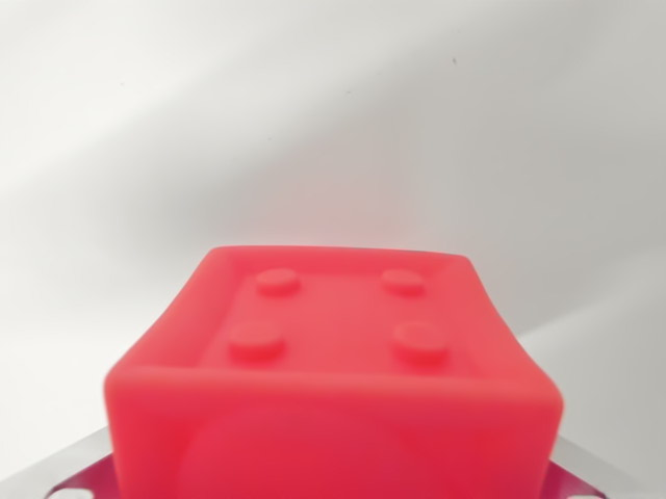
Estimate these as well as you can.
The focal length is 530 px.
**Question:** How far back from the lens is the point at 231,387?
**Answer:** 6.9 cm

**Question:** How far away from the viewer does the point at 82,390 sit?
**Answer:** 15.5 cm

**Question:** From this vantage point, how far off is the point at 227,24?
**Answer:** 12.6 cm

